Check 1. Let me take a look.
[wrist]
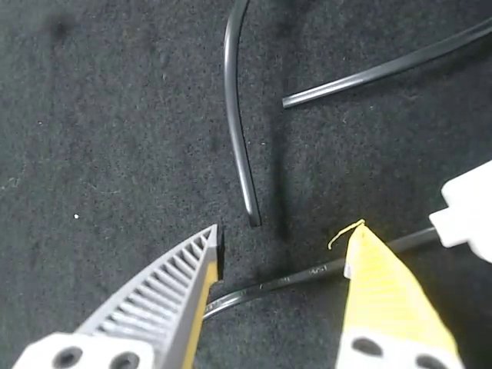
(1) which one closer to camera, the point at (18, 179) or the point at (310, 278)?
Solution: The point at (310, 278).
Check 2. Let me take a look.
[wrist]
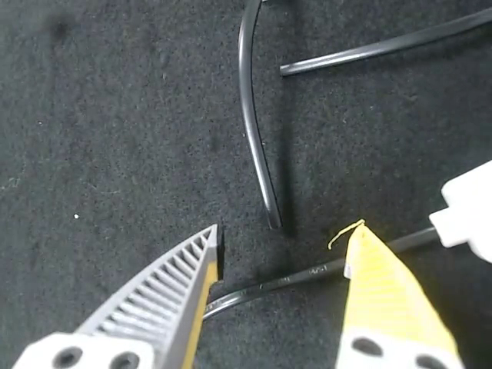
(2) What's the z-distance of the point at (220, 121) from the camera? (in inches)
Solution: About 6.2 inches.
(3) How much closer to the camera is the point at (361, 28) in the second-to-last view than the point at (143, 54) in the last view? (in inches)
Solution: 1.4 inches.
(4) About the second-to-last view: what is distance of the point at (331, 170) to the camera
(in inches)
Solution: About 5.5 inches.
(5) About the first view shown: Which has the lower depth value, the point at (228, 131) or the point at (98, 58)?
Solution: The point at (228, 131).
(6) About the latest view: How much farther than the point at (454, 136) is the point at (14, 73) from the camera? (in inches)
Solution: About 3.2 inches.
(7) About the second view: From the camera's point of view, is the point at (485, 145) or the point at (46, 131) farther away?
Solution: The point at (46, 131).
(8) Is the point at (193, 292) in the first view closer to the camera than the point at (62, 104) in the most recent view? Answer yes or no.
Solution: Yes.
